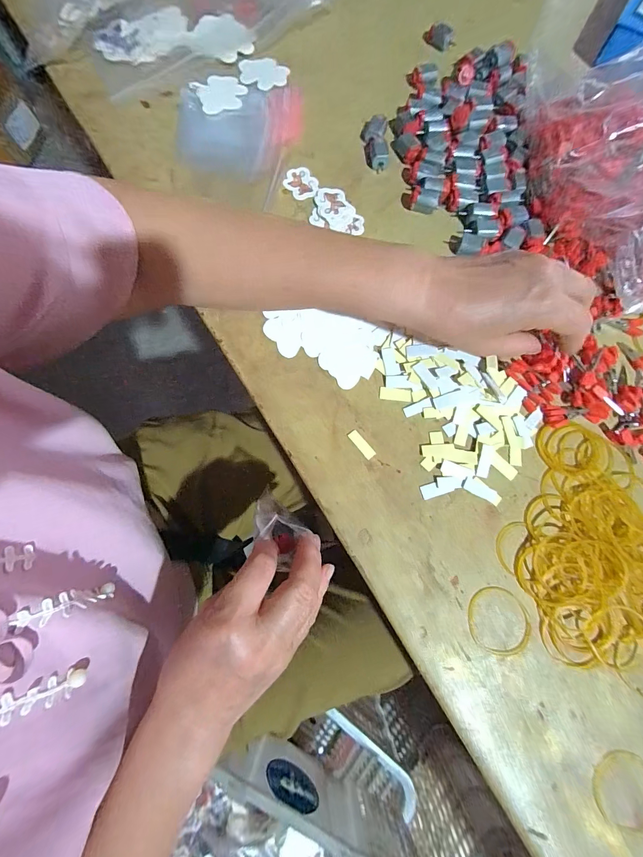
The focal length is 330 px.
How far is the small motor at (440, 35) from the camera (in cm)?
41.0
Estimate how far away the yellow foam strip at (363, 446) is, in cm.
29.5
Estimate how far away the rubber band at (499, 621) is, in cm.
26.1
